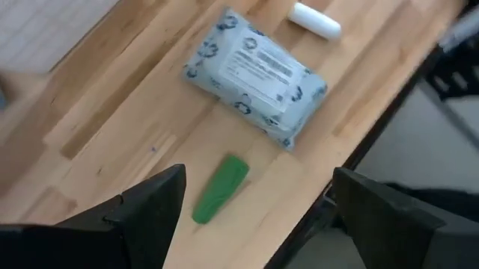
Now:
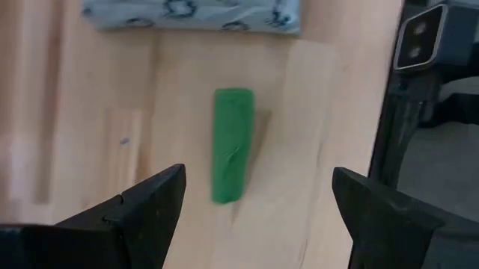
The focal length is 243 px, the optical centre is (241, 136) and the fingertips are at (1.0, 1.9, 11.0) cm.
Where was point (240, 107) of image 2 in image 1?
[236, 169]
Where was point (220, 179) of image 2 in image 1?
[203, 208]
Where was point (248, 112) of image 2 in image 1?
[240, 176]
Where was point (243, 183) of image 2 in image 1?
[212, 216]
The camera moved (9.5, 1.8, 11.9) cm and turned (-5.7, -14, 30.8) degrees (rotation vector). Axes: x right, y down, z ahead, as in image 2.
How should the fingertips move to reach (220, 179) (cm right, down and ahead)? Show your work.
Match in image 1: (203, 208)
Lens distortion: small
With the camera's turn undone = (203, 208) rotated by (5.7, 14, -30.8) degrees = (295, 177)
Shift in x = 295 - 220 = 75 px
Pixels from centre = 295 - 241 = 54 px
Depth = (focal length × move right - pixels from centre × move ahead) / shift = (243 × 9.5 - 54 × 11.9) / 75 = (2308.5 - 642.6) / 75 = 1665.9 / 75 = 22.2 cm
Right of the camera = (x - centre x) × depth / focal length = (220 - 241) × 22.2 / 243 = -1.9 cm
Down from the camera = (y - centre y) × depth / focal length = (179 - 136) × 22.2 / 243 = 3.9 cm
Offset = (right, down, depth) - fingertips = (-1.9, 3.9, 22.2) - (1.0, 1.9, 11.0) = (-2.9, 2.0, 11.2) cm
Between the fingers? no
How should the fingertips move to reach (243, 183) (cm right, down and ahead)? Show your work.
Match in image 1: (212, 216)
Lens distortion: small
With the camera's turn undone = (212, 216) rotated by (5.7, 14, -30.8) degrees = (307, 180)
Shift in x = 307 - 243 = 64 px
Pixels from centre = 307 - 241 = 66 px
Depth = (focal length × move right - pixels from centre × move ahead) / shift = (243 × 9.5 - 66 × 11.9) / 64 = (2308.5 - 785.4) / 64 = 1523.1 / 64 = 23.8 cm
Right of the camera = (x - centre x) × depth / focal length = (243 - 241) × 23.8 / 243 = 0.2 cm
Down from the camera = (y - centre y) × depth / focal length = (183 - 136) × 23.8 / 243 = 4.6 cm
Offset = (right, down, depth) - fingertips = (0.2, 4.6, 23.8) - (1.0, 1.9, 11.0) = (-0.8, 2.7, 12.8) cm
Between the fingers? no
